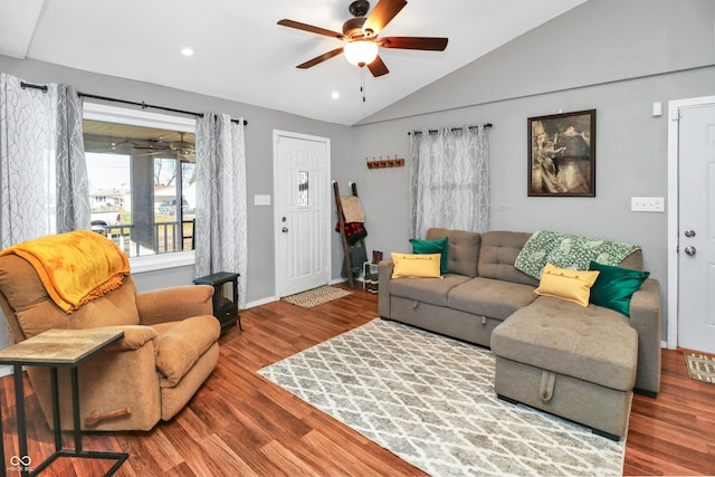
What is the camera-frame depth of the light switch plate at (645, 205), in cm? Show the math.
Opposite edges: (630, 204), (665, 204)
True size across the view ~ 29.8 cm
Size in pixels = 665 - 630 = 35 px
Focal length ~ 370 px
Depth = focal length * true size / size in pixels = 370 * 29.8 / 35 = 315.0 cm
